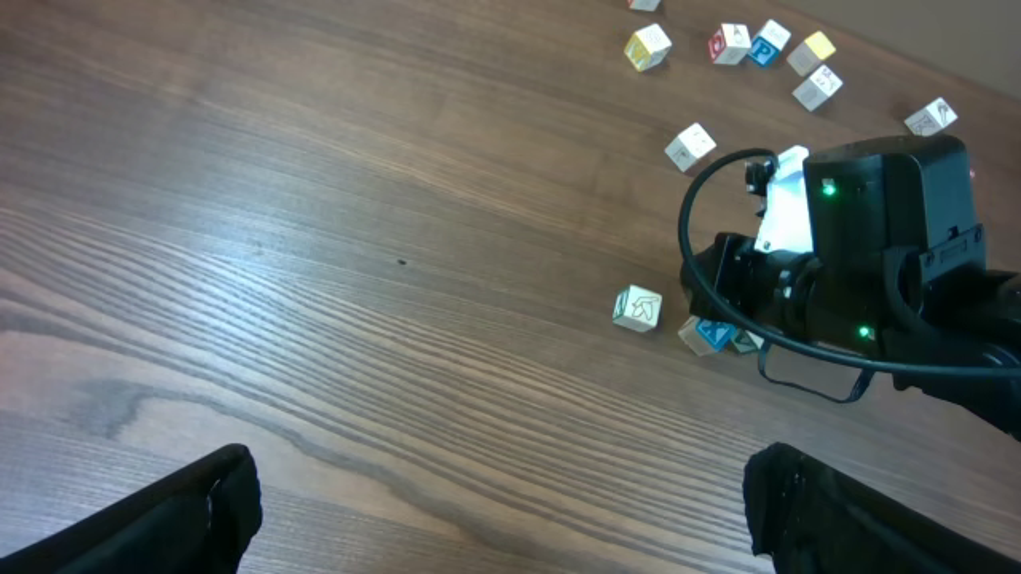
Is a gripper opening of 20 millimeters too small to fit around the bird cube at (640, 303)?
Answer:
Yes.
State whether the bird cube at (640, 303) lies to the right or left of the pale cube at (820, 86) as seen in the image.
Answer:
left
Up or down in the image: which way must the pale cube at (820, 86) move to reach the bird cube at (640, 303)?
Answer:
down
